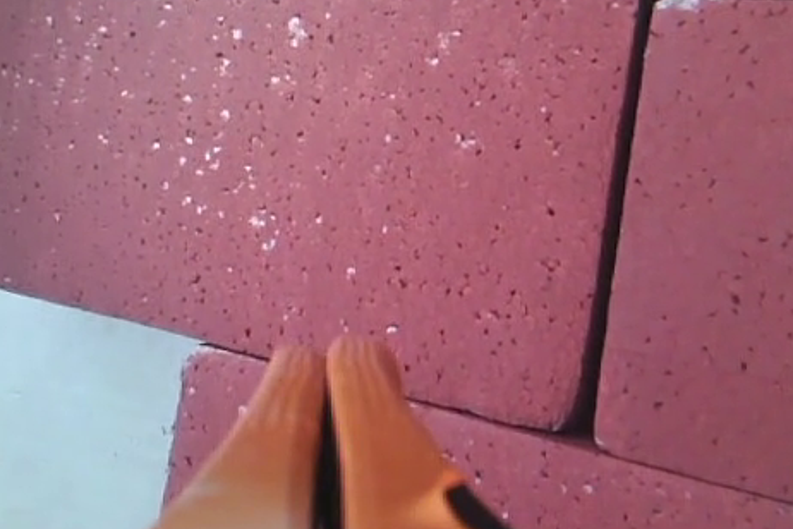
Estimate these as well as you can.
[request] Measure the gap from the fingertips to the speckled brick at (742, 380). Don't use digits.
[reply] thirteen centimetres
